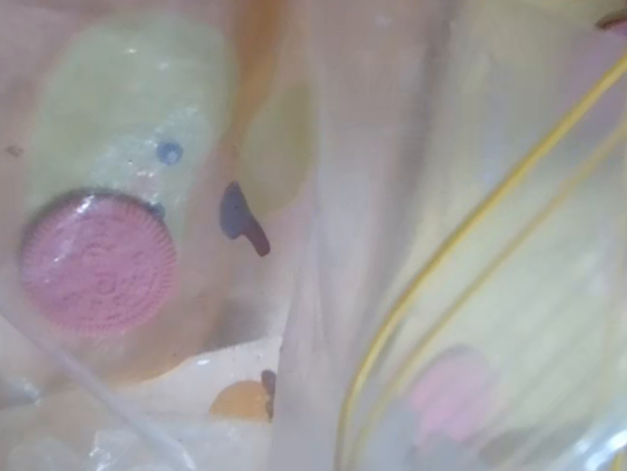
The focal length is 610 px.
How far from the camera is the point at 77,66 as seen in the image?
0.535ft

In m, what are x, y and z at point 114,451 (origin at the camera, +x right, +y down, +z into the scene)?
(-0.068, 0.069, 0.219)

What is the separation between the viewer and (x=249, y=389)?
226mm

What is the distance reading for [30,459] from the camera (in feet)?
0.687

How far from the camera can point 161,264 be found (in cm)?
19.6

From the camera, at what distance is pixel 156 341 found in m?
0.206

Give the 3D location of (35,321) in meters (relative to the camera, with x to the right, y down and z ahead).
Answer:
(-0.084, 0.023, 0.189)

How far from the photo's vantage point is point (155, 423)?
0.220 m

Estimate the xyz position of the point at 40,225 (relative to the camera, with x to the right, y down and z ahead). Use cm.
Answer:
(-7.8, -0.3, 17.8)

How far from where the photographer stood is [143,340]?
0.205 meters

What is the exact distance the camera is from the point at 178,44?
0.555ft

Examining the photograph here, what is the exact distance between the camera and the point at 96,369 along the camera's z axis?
0.667 feet
